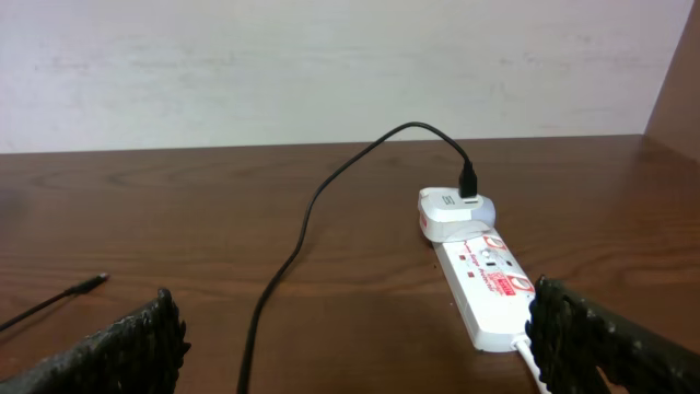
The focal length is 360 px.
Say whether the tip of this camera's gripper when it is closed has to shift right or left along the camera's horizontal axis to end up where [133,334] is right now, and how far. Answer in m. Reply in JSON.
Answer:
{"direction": "left", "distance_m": 0.046}

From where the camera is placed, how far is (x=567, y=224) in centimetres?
40.7

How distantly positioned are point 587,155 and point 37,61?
0.866 meters

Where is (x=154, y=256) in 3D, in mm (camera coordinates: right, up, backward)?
(-203, -65, -373)

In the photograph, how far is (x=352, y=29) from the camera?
531mm

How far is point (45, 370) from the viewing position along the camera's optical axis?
0.204 feet

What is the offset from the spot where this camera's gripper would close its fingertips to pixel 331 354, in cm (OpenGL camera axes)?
(-1.1, -8.6, -17.6)

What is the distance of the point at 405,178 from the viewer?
503 millimetres

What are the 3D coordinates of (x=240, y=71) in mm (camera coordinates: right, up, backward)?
(-167, 194, -555)

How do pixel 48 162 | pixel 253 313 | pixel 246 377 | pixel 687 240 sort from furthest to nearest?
pixel 48 162, pixel 687 240, pixel 253 313, pixel 246 377

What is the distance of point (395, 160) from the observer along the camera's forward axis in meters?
0.557

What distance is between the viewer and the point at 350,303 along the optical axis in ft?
1.026

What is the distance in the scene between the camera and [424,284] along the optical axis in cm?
33.1

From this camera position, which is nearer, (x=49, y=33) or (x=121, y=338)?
(x=121, y=338)

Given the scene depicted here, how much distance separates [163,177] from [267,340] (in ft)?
1.148

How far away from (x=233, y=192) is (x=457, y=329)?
1.097 ft

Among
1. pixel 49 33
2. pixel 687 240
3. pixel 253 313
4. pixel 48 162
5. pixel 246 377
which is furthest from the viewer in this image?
pixel 48 162

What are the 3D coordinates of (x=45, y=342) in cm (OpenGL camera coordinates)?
(-24.5, -11.9, -28.6)

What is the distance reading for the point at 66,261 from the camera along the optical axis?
37.0 centimetres

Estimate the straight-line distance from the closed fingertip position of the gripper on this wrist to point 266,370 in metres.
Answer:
0.199

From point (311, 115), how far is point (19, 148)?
1.661 feet

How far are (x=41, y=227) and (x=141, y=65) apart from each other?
10.75 inches

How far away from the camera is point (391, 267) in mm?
351

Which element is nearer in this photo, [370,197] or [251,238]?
[251,238]

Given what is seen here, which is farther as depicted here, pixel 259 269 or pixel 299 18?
pixel 299 18

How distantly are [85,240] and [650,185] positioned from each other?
715mm

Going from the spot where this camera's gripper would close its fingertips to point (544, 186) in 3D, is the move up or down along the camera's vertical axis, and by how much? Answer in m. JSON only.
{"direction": "up", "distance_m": 0.047}
